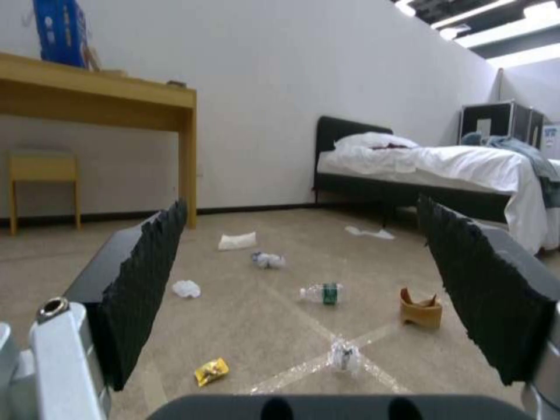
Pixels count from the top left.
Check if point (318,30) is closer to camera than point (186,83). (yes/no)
no
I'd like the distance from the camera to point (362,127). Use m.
3.67 metres
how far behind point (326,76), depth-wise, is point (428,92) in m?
1.20 metres
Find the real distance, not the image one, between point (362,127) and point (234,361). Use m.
3.30 metres
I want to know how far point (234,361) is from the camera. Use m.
0.80 metres
